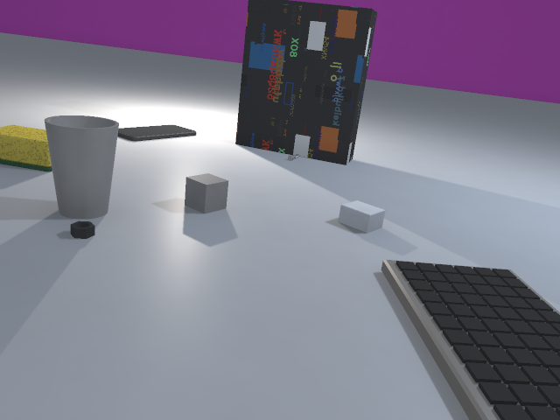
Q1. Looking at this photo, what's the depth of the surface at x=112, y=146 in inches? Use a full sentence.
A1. The picture puts the surface at x=112, y=146 at a depth of 19.6 in.

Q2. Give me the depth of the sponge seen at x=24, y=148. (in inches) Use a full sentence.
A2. The picture puts the sponge seen at x=24, y=148 at a depth of 25.1 in.

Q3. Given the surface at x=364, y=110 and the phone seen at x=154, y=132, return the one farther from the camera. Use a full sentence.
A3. Of the pair the surface at x=364, y=110 and the phone seen at x=154, y=132, the one farther out is the surface at x=364, y=110.

